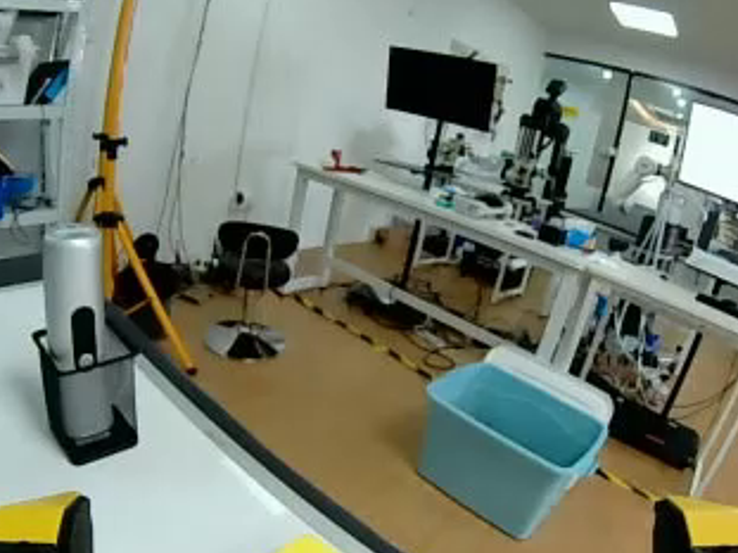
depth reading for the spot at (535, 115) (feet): 11.7
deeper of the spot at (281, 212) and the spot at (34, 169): spot at (281, 212)
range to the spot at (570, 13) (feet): 14.2
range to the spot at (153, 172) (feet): 8.2
